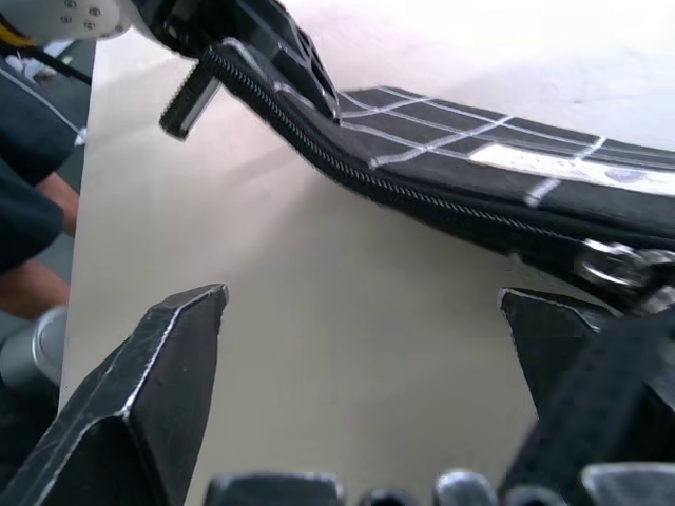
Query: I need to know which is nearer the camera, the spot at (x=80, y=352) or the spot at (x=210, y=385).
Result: the spot at (x=210, y=385)
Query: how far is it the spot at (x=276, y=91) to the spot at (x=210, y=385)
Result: approx. 8.4 cm
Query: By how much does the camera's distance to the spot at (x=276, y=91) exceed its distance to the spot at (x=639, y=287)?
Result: approx. 3.6 cm
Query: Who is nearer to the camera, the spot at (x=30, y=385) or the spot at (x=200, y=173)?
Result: the spot at (x=200, y=173)
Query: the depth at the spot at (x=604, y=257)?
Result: approx. 8.8 cm
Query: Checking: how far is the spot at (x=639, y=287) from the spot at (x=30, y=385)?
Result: approx. 43.4 cm
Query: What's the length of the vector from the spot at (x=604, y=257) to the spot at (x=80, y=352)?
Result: approx. 20.5 cm
